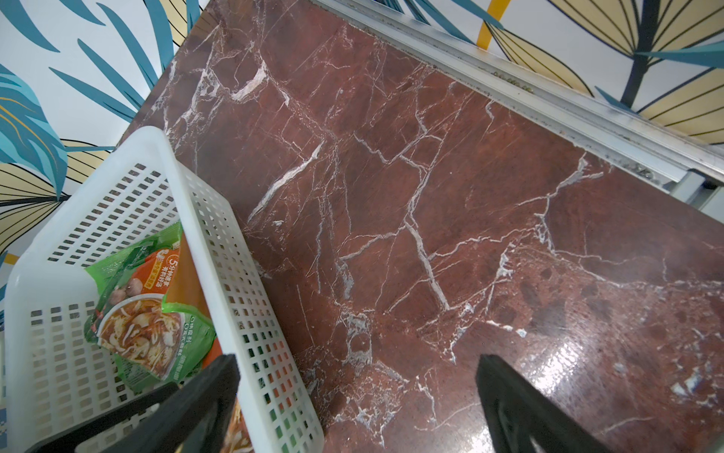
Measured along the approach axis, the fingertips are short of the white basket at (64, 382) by 0.10m.
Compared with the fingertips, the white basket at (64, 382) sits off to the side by 0.30m to the left.
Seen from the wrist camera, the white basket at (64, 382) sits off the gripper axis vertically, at 0.17m down.
